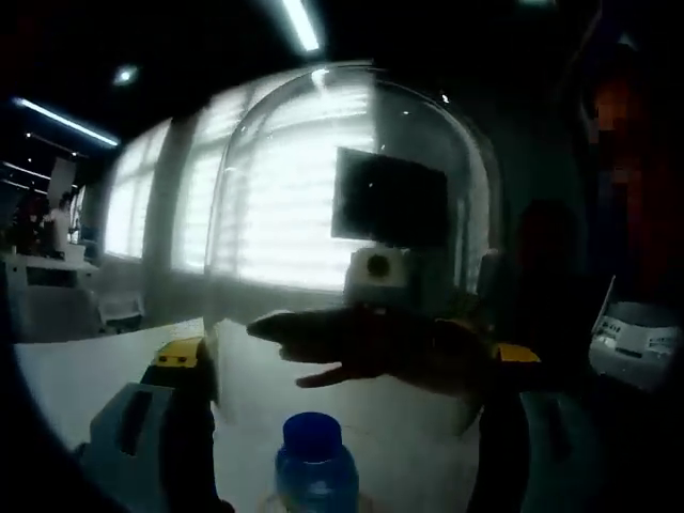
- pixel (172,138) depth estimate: 1808mm.
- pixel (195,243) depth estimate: 1557mm.
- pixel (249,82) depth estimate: 1671mm.
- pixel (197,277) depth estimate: 1514mm.
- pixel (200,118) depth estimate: 1748mm.
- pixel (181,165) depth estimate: 1705mm.
